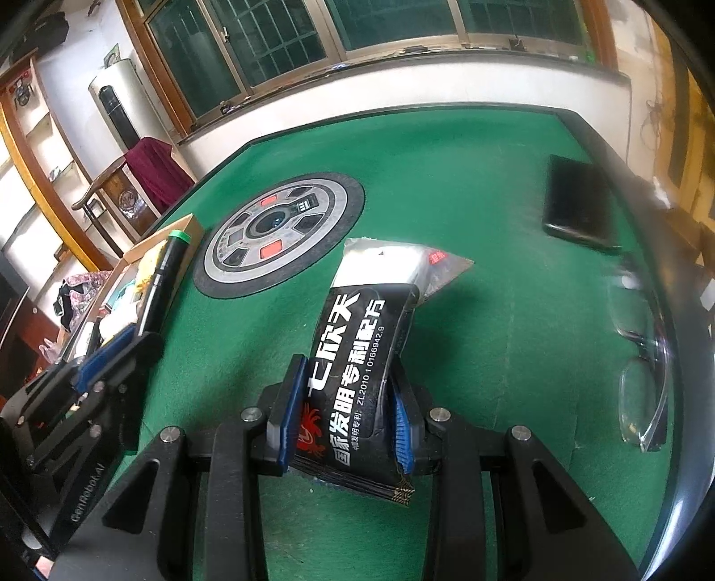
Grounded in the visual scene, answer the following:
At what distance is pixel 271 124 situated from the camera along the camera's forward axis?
1303 millimetres

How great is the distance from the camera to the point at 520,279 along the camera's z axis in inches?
6.36

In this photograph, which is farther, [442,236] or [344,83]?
[344,83]

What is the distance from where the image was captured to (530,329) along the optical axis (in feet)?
0.451

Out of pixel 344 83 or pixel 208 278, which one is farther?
pixel 344 83

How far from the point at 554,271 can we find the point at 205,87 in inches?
82.56

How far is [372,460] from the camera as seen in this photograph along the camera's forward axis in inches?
3.43

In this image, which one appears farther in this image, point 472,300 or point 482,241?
point 482,241

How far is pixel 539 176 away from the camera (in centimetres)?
22.4

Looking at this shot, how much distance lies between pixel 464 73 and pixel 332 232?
1106 millimetres

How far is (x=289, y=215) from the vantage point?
0.311 metres

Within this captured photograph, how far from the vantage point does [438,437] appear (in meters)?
0.071

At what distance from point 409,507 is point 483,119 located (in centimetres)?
53.0

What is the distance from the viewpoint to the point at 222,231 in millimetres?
350

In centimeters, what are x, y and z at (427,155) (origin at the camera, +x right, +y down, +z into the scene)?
(11.0, -18.1, 31.5)

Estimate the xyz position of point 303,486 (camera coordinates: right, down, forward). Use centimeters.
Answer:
(-2.1, 10.3, 12.3)

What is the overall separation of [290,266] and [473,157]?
0.830 ft
